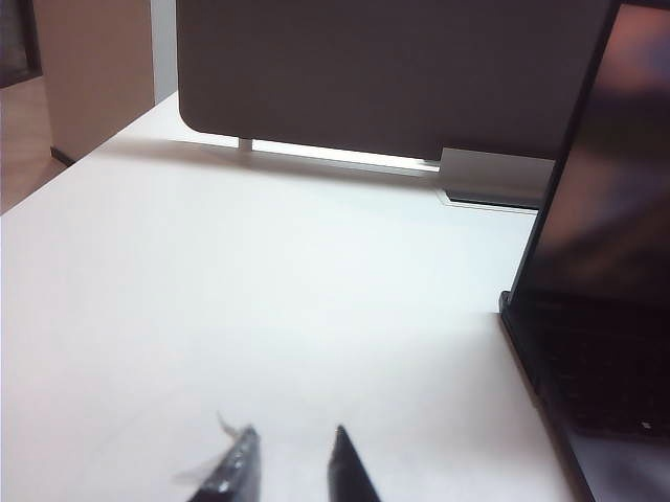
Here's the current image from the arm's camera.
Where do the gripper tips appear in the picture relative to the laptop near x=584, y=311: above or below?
below
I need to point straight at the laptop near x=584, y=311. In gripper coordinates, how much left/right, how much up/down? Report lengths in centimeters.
right 21.5 cm; down 16.6 cm
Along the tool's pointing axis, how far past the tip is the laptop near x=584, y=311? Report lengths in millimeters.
275 mm
